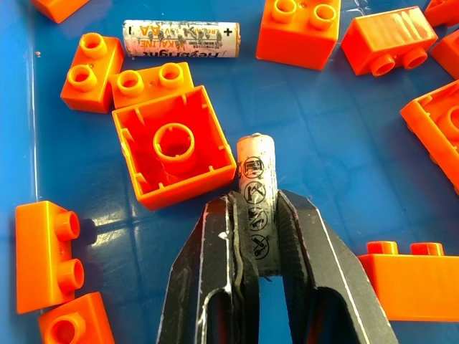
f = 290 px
Prompt: To slide the silver-grey battery at 158,39 toward the centre of the photo, which side of it should I push, right or left?
Response: Left.

Prompt: If you stuck a marker halfway between the orange brick at 298,30 and the silver-grey battery at 158,39, which side of the marker would the silver-grey battery at 158,39 be on, left or right?
Response: Left.

